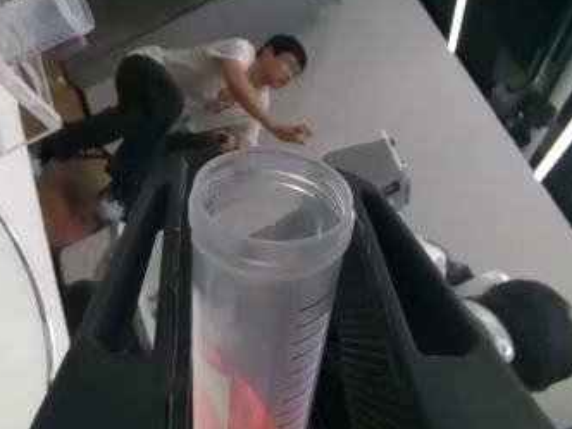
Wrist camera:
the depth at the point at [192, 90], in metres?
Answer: 2.445
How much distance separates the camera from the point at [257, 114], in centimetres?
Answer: 244.4
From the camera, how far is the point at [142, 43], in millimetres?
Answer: 3200
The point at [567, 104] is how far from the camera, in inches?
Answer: 183.1
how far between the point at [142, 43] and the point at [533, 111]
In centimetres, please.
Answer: 321.8
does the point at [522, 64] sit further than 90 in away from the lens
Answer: yes
